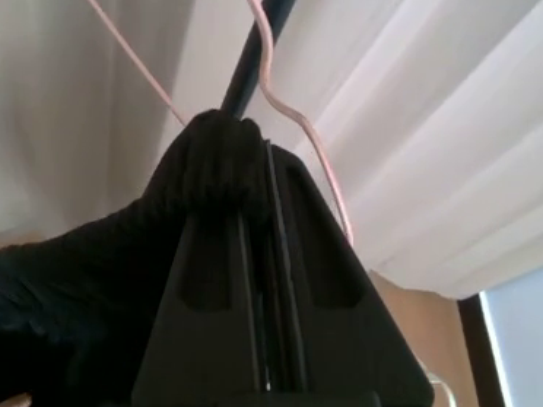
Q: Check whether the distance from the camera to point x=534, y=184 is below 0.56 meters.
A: No.
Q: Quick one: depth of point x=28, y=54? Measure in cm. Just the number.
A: 62.3
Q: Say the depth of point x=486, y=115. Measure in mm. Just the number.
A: 781
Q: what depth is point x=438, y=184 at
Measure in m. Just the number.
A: 0.967
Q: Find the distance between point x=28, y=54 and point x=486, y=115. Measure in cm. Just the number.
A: 69.6
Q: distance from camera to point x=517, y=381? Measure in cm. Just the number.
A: 134.3
